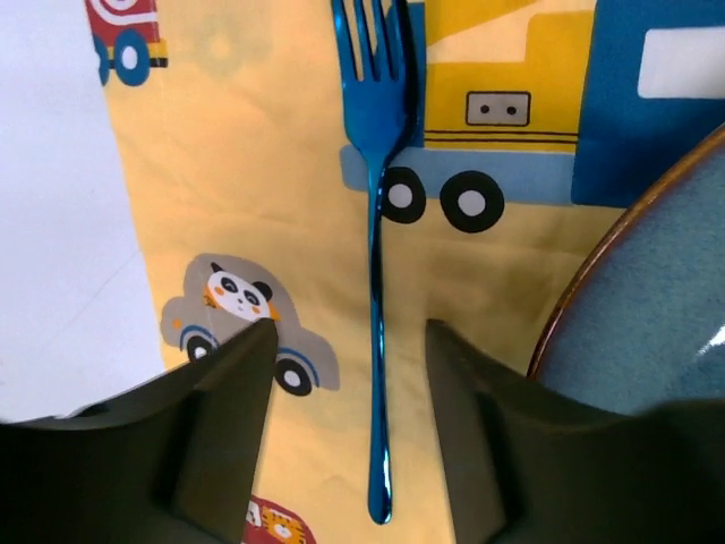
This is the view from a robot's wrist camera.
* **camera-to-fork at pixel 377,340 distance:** 15.7 centimeters
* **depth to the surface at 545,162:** 11.7 centimeters
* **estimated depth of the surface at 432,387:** 13.3 centimeters
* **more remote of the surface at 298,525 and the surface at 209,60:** the surface at 298,525
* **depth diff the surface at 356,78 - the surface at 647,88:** 2.4 centimeters
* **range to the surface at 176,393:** 8.4 centimeters
